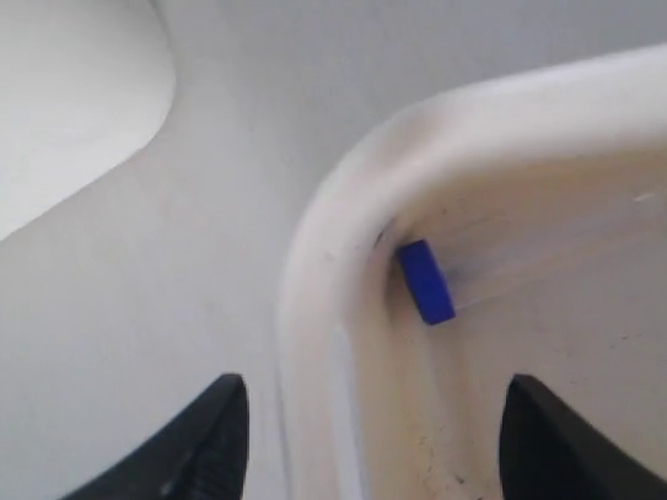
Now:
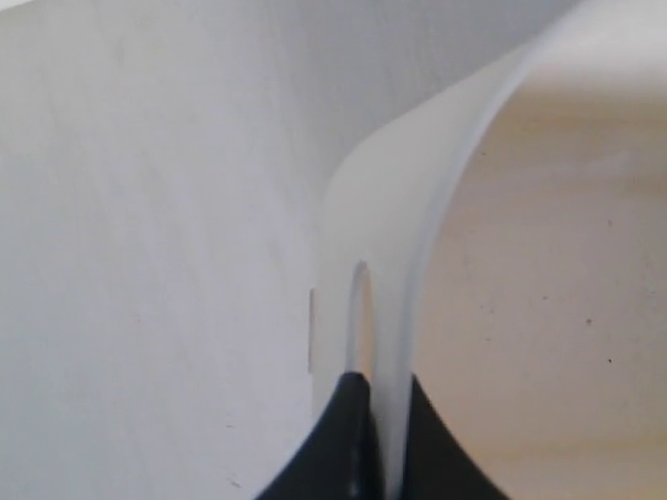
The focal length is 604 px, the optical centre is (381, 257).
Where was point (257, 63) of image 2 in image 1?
[297, 193]
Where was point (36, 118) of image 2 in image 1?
[120, 288]
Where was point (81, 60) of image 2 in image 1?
[149, 229]
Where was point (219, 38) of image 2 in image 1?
[260, 181]
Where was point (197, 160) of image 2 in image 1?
[261, 293]
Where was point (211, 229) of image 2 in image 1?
[285, 354]
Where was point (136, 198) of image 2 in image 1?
[215, 340]
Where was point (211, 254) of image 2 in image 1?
[290, 379]
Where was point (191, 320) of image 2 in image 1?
[282, 447]
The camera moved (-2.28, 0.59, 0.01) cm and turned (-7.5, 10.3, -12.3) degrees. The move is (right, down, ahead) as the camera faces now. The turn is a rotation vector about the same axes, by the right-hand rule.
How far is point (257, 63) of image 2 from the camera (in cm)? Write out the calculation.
Same point in image 1: (297, 193)
Lens distortion: small
With the camera's turn undone = (297, 193) rotated by (7.5, -10.3, 12.3) degrees = (205, 78)
Parallax in x = 205 - 257 = -52 px
Pixels from centre = 205 - 381 = -176 px
Depth = (focal length · move right - pixels from centre · move ahead) / parallax = (604 · (-2.28) - (-176) · 0.01) / (-52) = (-1377.12 - (-1.76)) / (-52) = -1375.36 / (-52) = 26.4 cm
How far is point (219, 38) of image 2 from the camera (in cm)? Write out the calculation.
Same point in image 1: (260, 181)
Lens distortion: small
With the camera's turn undone = (260, 181) rotated by (7.5, -10.3, 12.3) degrees = (167, 54)
Parallax in x = 167 - 219 = -52 px
Pixels from centre = 167 - 381 = -214 px
Depth = (focal length · move right - pixels from centre · move ahead) / parallax = (604 · (-2.28) - (-214) · 0.01) / (-52) = (-1377.12 - (-2.14)) / (-52) = -1374.98 / (-52) = 26.4 cm
